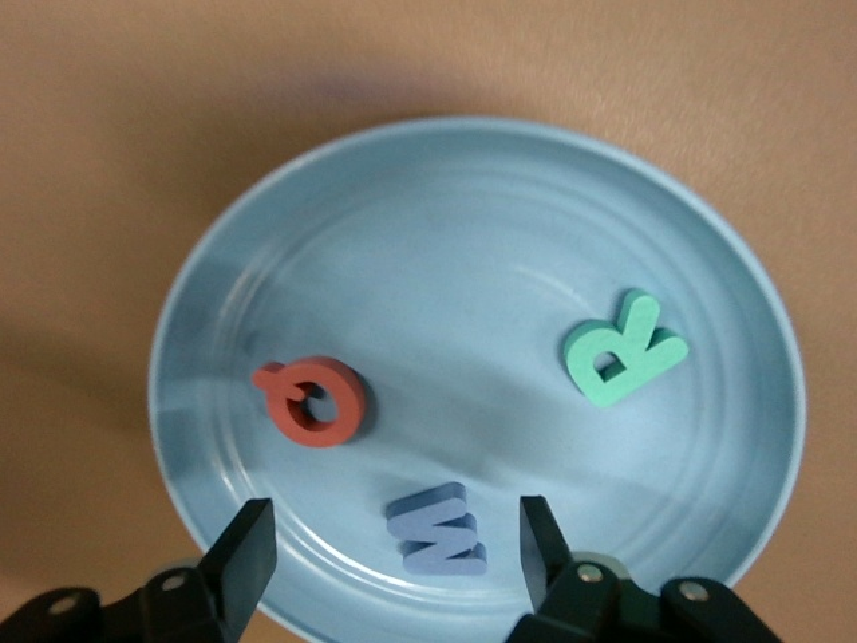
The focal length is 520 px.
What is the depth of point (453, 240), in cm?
15.7
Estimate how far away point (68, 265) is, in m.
0.173
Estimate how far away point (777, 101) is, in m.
0.141
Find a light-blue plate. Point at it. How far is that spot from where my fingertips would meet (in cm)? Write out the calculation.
Where the fingertips would meet: pixel (397, 512), depth ≈ 16.4 cm
Light-blue plate: pixel (468, 255), depth ≈ 15.8 cm
Forward = object depth − fingertip depth = 15.8 − 16.4 = -0.6 cm
Right of the fingertips ≈ 2.2 cm
Down from the fingertips ≈ -8.1 cm
Distance = √(forward² + right² + down²) = √((-0.6)² + 2.2² + (-8.1)²) = 8.4 cm
